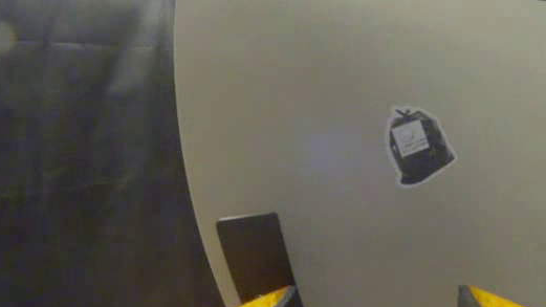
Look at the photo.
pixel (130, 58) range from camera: 752 millimeters
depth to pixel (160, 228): 752 millimeters
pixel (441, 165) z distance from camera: 142 millimeters
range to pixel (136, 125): 754 millimeters
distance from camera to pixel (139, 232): 723 millimeters
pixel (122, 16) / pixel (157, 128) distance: 334 millimeters
